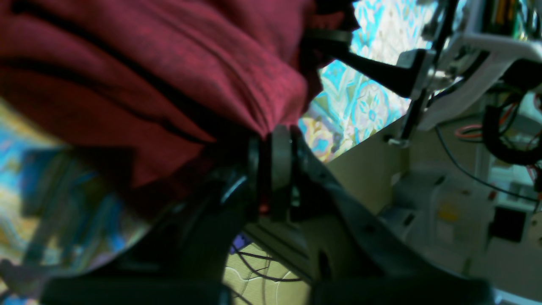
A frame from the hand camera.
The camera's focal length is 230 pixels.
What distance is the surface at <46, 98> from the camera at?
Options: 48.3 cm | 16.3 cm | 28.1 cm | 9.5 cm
9.5 cm
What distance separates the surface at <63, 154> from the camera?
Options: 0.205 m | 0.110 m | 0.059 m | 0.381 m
0.110 m
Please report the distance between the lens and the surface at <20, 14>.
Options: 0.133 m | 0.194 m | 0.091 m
0.091 m
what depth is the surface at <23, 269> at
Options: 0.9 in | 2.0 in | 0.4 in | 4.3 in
4.3 in
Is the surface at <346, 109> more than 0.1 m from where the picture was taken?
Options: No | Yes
Yes
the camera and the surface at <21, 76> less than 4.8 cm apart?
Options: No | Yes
No
